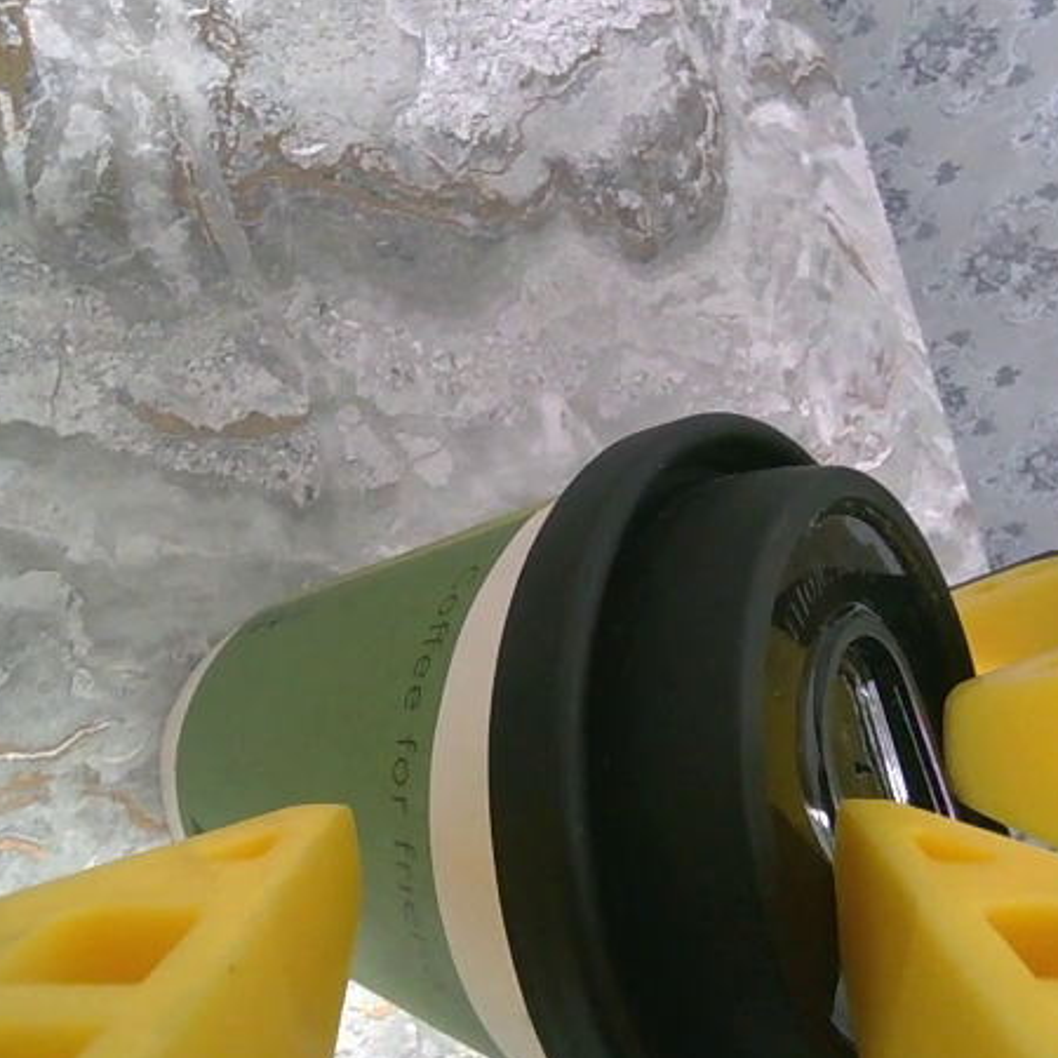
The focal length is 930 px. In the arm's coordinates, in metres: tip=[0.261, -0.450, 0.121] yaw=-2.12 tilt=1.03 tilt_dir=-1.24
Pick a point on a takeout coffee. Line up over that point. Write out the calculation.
Takeout coffee: pixel (356, 722)
Spot straight below the gripper: (588, 856)
Offset right in the picture ≈ -0.007 m
Offset up in the picture ≈ 0.015 m
Picture right, in the arm's axes = (cos(yaw), sin(yaw)) = (cos(-2.12), sin(-2.12)) = (-0.522, -0.853)
Picture up, in the arm's axes = (-sin(yaw), cos(yaw)) = (0.853, -0.522)
Move = offset right × picture right + offset up × picture up = -0.007 × (-0.522, -0.853) + 0.015 × (0.853, -0.522) = (0.016, -0.002) m
New position = tip + move = (0.261, -0.450) + (0.016, -0.002) = (0.277, -0.452) m
Distance to move = √(0.016² + (-0.002)²) = 0.016 m
Lined up before moving (within 0.02 m)? 0.016 < 0.02, so yes
